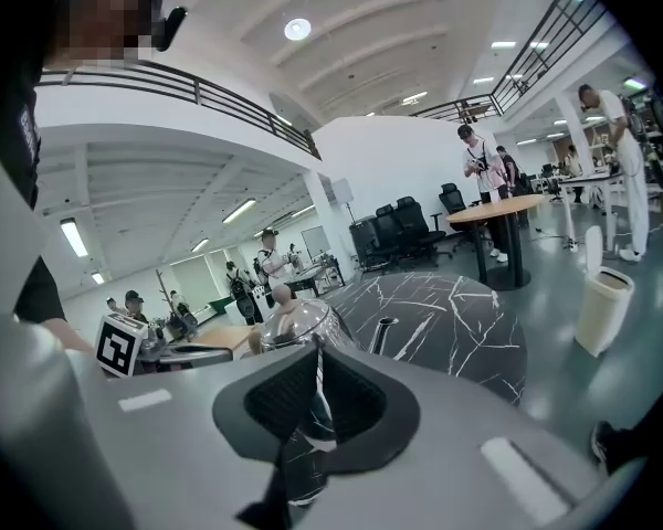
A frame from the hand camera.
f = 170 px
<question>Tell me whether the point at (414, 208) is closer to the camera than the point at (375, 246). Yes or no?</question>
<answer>Yes</answer>
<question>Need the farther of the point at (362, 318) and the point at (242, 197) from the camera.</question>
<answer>The point at (242, 197)</answer>
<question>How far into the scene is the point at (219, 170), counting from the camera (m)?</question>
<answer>2.12 m</answer>
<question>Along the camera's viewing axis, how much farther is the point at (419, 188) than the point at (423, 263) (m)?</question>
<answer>0.50 m</answer>
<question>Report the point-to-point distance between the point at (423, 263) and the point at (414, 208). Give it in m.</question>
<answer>0.95 m</answer>
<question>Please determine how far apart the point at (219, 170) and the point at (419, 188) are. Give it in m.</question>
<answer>3.76 m</answer>
